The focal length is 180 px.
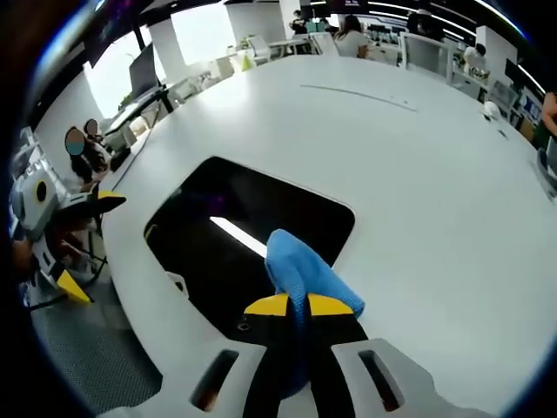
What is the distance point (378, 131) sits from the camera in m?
0.242

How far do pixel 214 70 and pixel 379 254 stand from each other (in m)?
4.887

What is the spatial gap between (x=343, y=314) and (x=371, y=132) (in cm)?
25.5

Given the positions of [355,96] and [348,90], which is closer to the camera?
[355,96]

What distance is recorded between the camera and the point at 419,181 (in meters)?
0.180

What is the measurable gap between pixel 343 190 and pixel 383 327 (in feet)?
0.457

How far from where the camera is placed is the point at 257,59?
2.523m

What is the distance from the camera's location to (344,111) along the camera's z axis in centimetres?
28.4

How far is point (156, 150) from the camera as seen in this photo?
0.339 m

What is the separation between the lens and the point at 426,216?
0.155 metres

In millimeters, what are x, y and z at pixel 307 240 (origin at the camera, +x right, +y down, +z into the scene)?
(15, 24, 158)

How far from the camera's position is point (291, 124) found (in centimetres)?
27.7

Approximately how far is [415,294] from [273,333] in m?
0.125

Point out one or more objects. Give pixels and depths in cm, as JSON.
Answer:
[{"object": "blue cleaning cloth", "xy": [305, 279], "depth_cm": 11.5}]

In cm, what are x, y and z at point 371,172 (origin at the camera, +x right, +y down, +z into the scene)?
(9.5, -4.7, 19.6)

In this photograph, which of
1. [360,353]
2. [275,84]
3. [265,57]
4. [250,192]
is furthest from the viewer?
[265,57]

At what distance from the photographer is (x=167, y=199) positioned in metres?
0.221

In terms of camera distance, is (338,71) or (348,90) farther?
(338,71)
